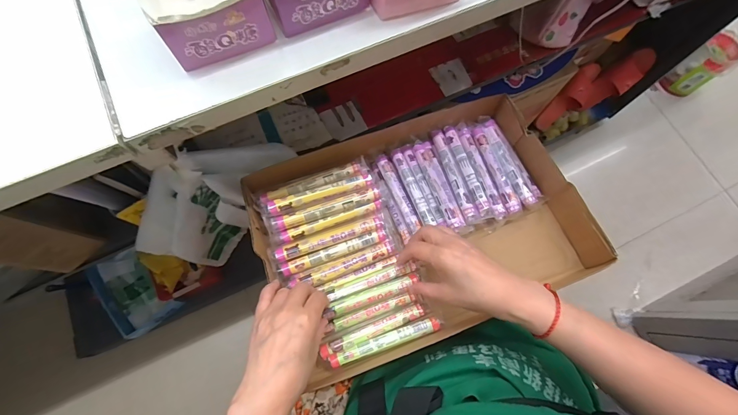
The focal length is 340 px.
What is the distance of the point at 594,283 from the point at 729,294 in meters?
0.365

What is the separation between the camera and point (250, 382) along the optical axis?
30.8cm

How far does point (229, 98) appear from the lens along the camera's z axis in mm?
285

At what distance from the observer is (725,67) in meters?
1.380

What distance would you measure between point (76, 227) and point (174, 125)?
45.7cm

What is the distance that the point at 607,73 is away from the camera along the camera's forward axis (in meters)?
1.101

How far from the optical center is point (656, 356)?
0.302 metres

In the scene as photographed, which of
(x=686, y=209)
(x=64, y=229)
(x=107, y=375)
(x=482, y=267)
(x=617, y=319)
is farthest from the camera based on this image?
(x=686, y=209)

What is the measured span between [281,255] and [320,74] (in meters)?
0.232

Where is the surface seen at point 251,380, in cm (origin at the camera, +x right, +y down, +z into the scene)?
(-10.8, 15.9, 31.0)

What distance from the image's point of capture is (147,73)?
0.286 metres

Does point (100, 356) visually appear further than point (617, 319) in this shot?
No

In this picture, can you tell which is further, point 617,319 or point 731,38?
point 731,38

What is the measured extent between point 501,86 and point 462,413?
74.7 centimetres

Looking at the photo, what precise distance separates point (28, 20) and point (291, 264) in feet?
2.115

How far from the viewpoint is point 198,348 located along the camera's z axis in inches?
41.99

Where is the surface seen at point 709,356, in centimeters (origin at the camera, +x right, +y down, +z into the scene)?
(87.6, 38.3, 86.9)

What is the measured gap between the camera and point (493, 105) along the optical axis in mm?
514

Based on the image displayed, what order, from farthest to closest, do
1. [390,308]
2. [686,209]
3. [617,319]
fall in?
[686,209], [617,319], [390,308]

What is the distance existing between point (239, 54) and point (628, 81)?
4.251 ft

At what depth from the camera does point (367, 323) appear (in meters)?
0.446

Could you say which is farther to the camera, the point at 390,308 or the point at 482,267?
the point at 390,308

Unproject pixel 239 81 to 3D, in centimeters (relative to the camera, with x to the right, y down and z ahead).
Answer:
(-11.0, -10.8, 28.7)
